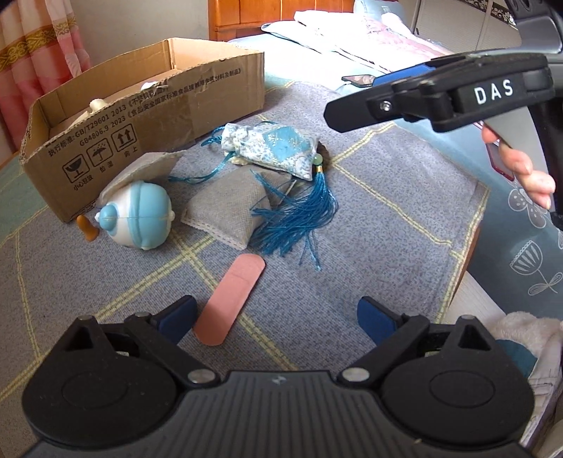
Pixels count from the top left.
What is the distance between the camera and point (127,181)? (in centimeters) A rough figure will do. Answer: 15 centimetres
How far off is point (84,172) from whoever took this picture? (in centimeters) A rough figure will do. Answer: 17 centimetres
Guess how far point (201,158) is from the lens. (in centimeters) A rough figure will do. Answer: 23 centimetres
Quick one: depth of point (132,218)? (in centimeters) A rough figure will do. Answer: 14 centimetres
